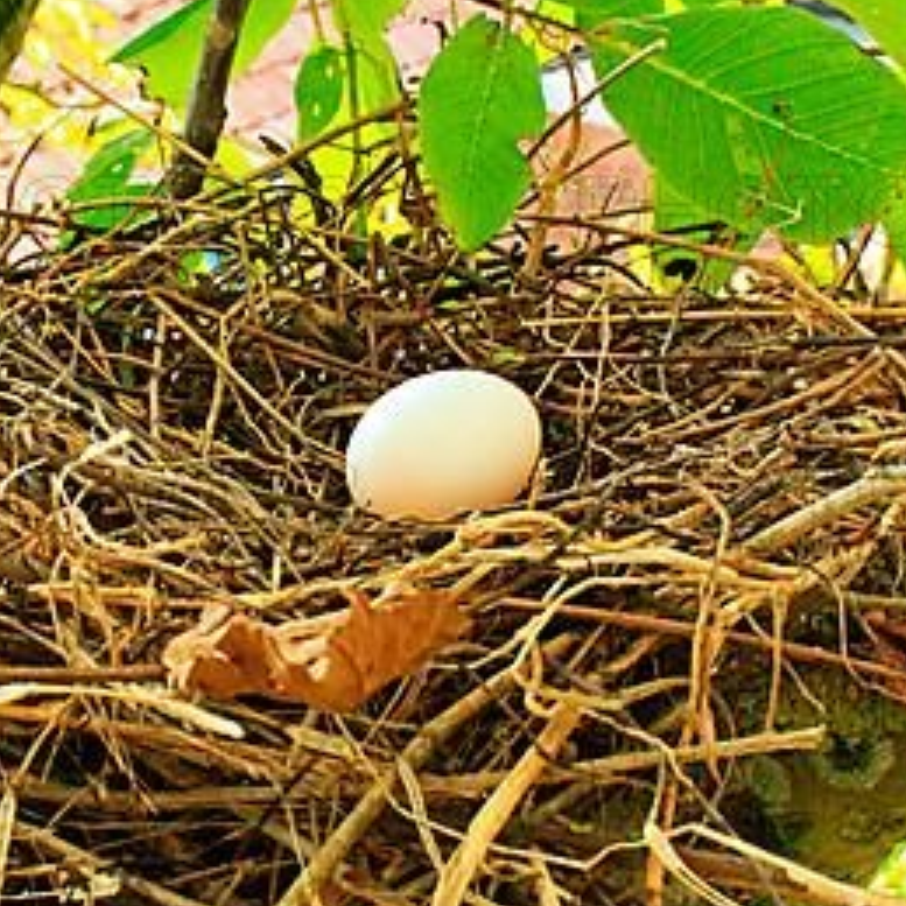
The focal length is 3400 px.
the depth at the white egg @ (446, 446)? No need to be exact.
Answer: 71 centimetres.
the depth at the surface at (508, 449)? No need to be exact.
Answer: 72 centimetres.
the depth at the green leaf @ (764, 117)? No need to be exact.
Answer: 70 centimetres.
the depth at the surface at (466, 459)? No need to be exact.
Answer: 71 centimetres.
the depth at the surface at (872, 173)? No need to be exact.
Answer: 71 centimetres.
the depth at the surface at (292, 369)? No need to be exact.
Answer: 79 centimetres.
